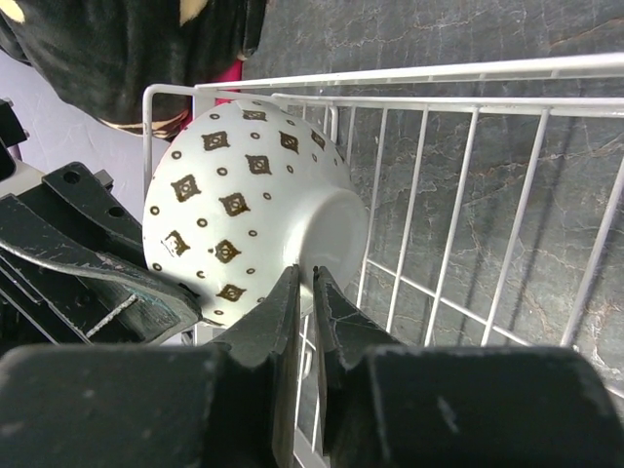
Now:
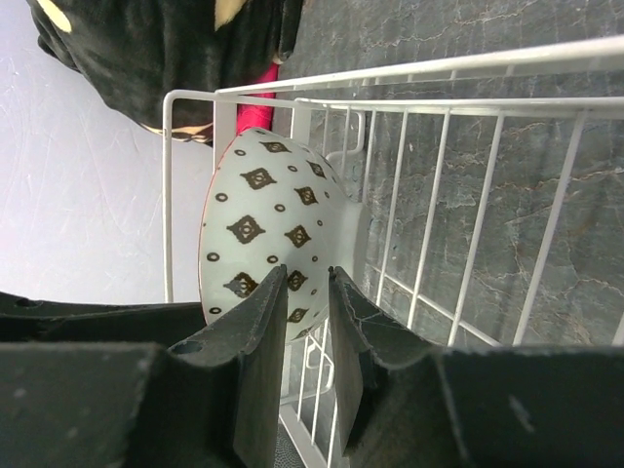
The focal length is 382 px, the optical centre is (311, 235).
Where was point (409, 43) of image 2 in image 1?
[373, 44]
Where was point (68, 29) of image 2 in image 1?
[21, 19]
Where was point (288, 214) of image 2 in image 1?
[275, 200]
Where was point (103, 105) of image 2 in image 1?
[57, 100]
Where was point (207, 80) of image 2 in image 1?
[171, 75]
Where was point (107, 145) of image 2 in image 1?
[60, 141]
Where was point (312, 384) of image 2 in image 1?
hidden
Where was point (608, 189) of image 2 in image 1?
[546, 173]
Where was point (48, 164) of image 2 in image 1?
out of view
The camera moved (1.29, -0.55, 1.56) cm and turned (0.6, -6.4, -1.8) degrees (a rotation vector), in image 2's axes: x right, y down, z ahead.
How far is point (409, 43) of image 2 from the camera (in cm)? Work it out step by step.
Match in image 1: (373, 44)
Lens distortion: small
With the camera's turn undone = (373, 44) rotated by (-0.6, 6.4, 1.8) degrees = (423, 47)
Disparity in x = 423 − 409 = 14 px
Pixels from centre = 423 − 311 = 112 px
Depth = (focal length × move right − pixels from centre × move ahead) ÷ disparity = (382 × 1.29 − 112 × 1.56) ÷ 14 = (492.78 − 174.72) ÷ 14 = 318.06 ÷ 14 = 22.7 cm
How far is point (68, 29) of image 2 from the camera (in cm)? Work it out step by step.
Match in image 1: (21, 19)
Lens distortion: small
With the camera's turn undone = (21, 19) rotated by (-0.6, 6.4, 1.8) degrees = (91, 32)
Disparity in x = 91 − 68 = 23 px
Pixels from centre = 91 − 311 = -220 px
Depth = (focal length × move right − pixels from centre × move ahead) ÷ disparity = (382 × 1.29 − (-220) × 1.56) ÷ 23 = (492.78 − (-343.2)) ÷ 23 = 835.98 ÷ 23 = 36.3 cm
